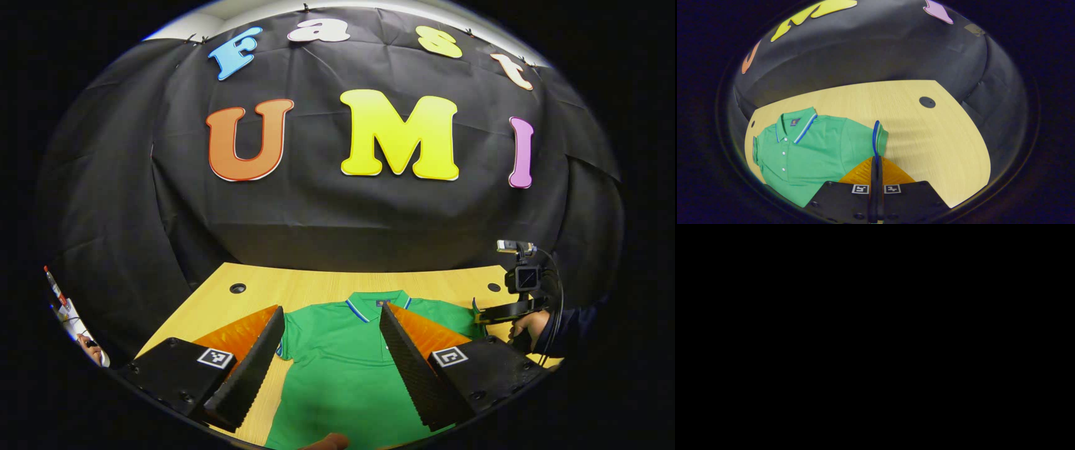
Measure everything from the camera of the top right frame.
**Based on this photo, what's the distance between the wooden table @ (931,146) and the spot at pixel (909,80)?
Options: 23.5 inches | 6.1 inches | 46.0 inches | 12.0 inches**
12.0 inches

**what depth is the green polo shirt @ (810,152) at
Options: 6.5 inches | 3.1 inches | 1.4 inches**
6.5 inches

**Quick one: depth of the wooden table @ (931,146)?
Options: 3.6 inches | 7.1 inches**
7.1 inches

